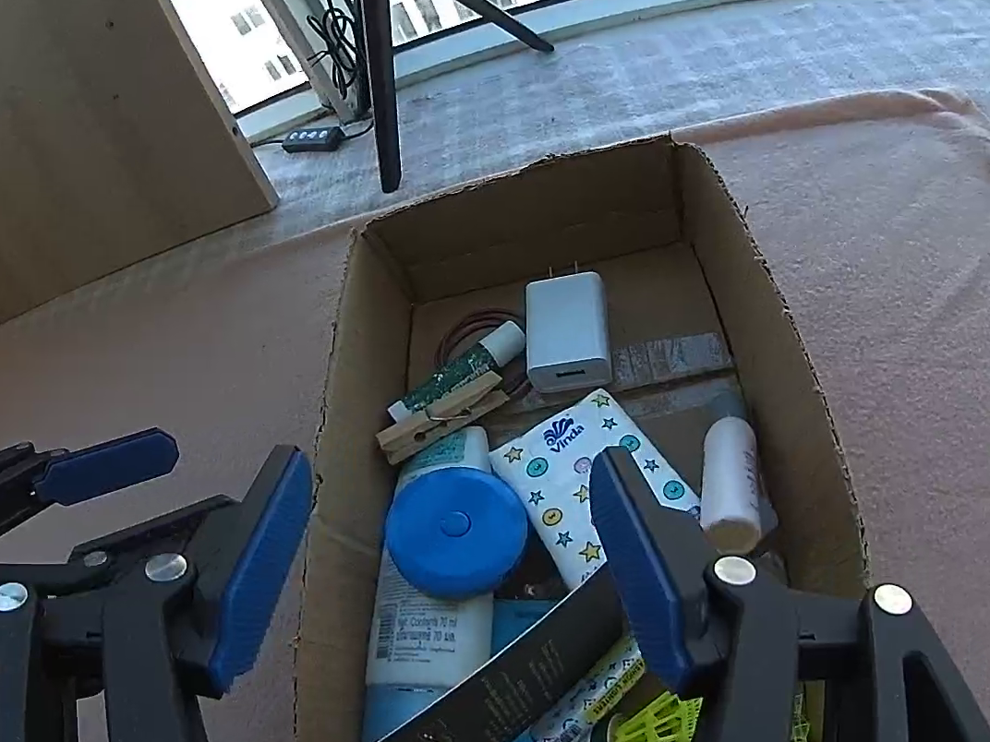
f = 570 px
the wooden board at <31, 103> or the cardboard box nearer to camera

Looks like the cardboard box.

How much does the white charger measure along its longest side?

My estimate is 0.051 m.

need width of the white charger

0.035 m or so.

